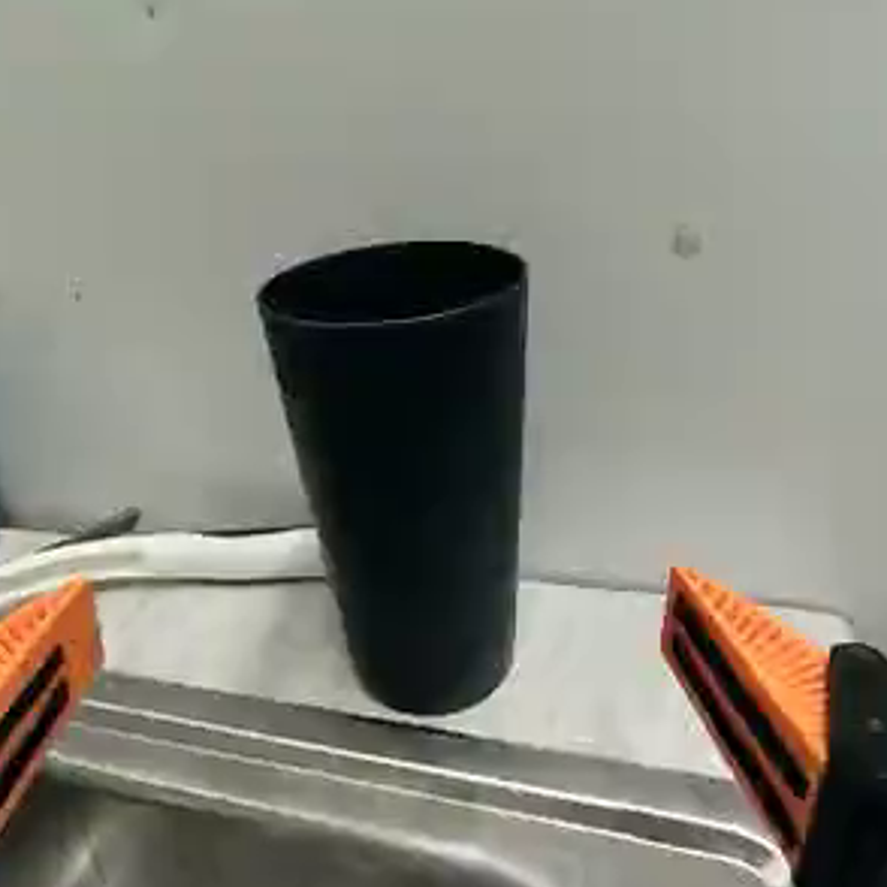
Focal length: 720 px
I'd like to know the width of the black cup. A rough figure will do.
About 8cm.
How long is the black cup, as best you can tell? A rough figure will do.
About 18cm.
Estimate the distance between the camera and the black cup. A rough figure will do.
About 21cm.
